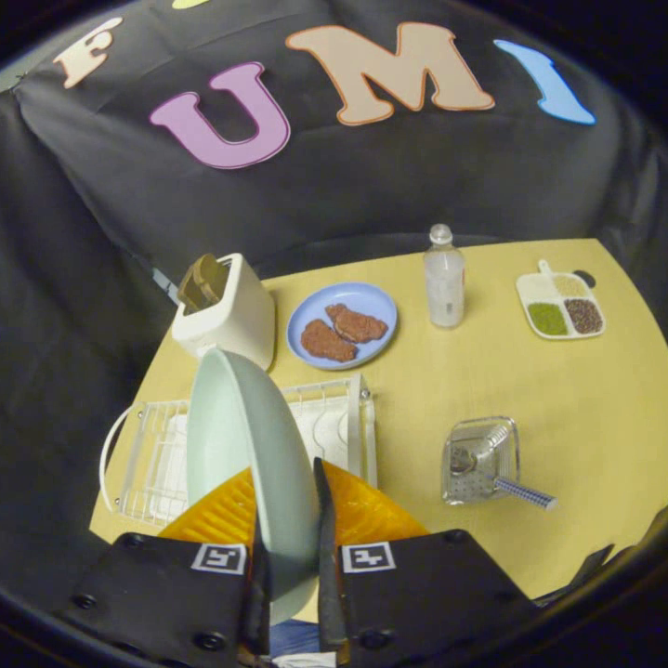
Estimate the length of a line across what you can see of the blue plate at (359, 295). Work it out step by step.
Real span ~ 20.2 cm
Edge pixels: (287, 326), (396, 326)
Span in the image = 396 - 287 = 109 px
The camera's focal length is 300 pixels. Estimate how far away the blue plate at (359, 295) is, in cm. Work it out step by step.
Depth = focal length * real span / span in the image = 300 * 20.2 / 109 = 55.6 cm
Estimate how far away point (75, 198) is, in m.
0.58
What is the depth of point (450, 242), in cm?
34.4
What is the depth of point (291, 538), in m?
0.08
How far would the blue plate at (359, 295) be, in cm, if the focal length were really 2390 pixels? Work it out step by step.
Depth = focal length * real span / span in the image = 2390 * 20.2 / 109 = 442.9 cm
